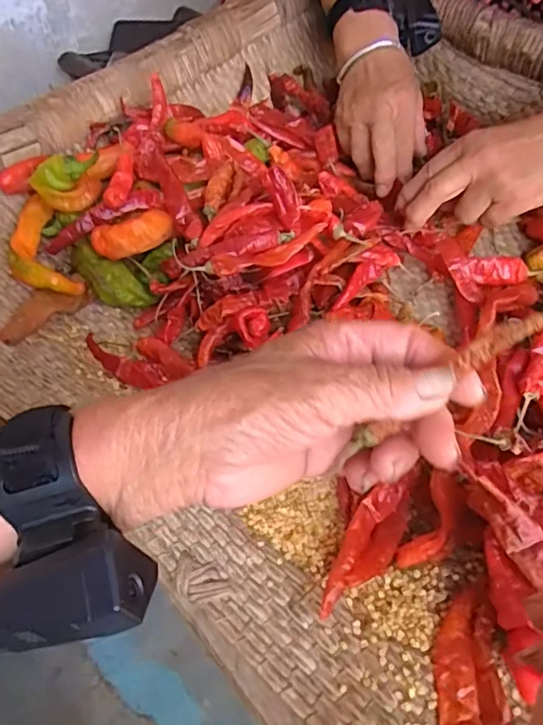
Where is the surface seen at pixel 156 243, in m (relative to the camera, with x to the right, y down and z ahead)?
(-0.085, -0.088, 0.408)

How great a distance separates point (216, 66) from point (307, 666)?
50.3cm

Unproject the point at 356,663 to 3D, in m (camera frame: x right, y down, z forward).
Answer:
(0.044, 0.156, 0.284)

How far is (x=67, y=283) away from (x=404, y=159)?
11.85 inches

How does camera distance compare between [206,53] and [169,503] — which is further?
[206,53]

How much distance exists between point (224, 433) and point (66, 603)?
8.4cm

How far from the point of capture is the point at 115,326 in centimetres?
42.4

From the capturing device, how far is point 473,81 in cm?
55.0

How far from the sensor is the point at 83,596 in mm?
198

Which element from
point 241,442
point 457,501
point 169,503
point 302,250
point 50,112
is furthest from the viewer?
point 50,112

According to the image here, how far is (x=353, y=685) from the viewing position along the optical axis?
27.7cm

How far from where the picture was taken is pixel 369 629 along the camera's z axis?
297mm

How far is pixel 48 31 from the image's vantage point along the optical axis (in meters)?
0.780

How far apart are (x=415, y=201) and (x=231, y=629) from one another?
33.0 centimetres

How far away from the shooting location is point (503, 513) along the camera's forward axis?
0.271 metres

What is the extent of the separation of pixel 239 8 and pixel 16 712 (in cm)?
75.8

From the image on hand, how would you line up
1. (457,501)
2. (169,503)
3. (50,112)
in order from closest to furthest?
(169,503) → (457,501) → (50,112)

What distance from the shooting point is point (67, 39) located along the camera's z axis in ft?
2.577

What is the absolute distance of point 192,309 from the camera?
412mm

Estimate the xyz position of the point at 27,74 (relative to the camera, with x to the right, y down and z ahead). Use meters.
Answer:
(-0.350, -0.412, 0.789)

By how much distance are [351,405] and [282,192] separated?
22.9 centimetres

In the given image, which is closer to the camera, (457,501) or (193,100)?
(457,501)

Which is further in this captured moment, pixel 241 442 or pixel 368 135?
pixel 368 135
